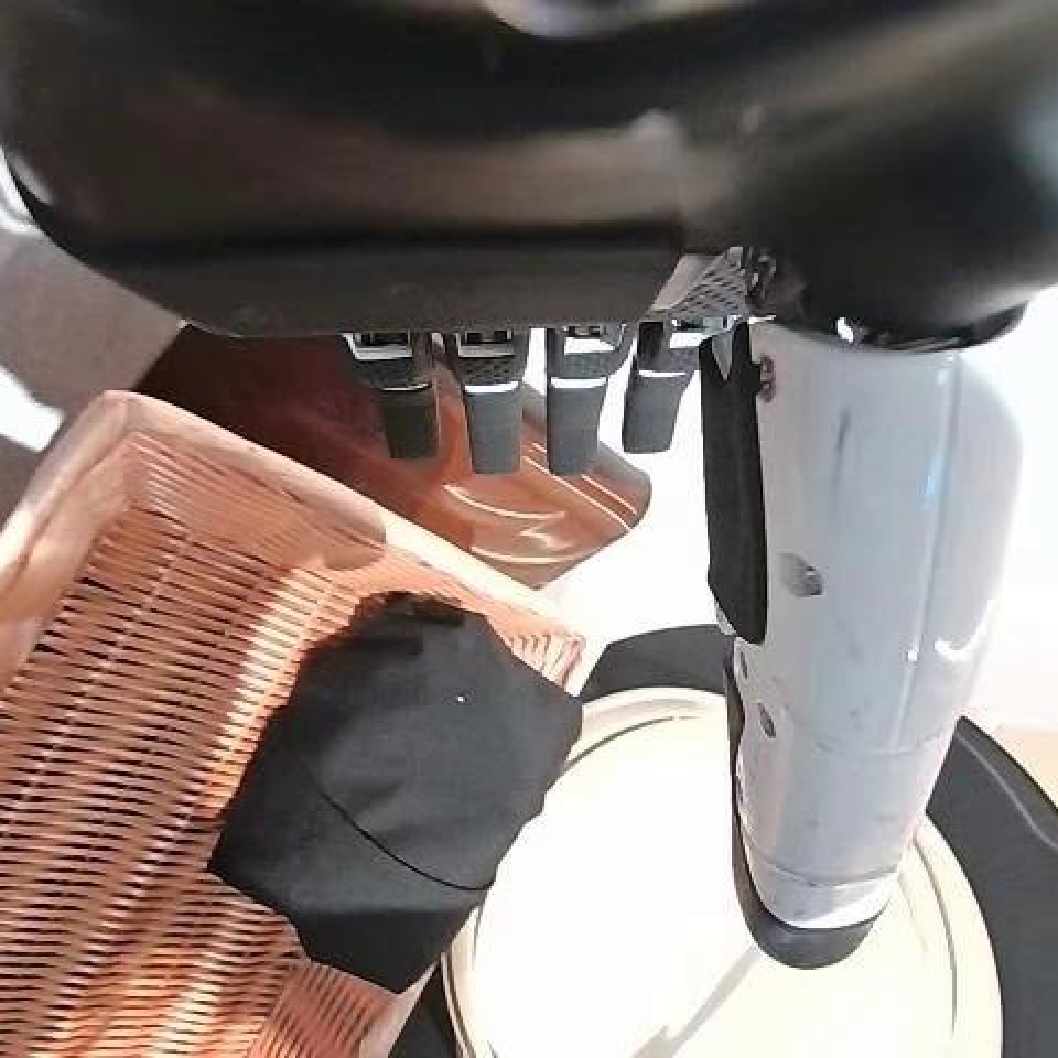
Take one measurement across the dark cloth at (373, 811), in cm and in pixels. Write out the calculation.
Actual span ≈ 12.7 cm
Edge pixels: (297, 931), (490, 630)
Span in pixels = √((490 - 297)² + (931 - 630)²) = 358 px
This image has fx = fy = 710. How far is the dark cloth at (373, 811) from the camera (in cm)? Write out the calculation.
Depth = focal length · actual span / span in pixels = 710 · 12.7 / 358 = 25.2 cm
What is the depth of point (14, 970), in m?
0.262
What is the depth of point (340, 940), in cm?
26.0
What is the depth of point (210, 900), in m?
0.300
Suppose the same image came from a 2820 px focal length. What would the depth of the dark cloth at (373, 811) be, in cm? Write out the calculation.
Depth = focal length · actual span / span in pixels = 2820 · 12.7 / 358 = 100.0 cm
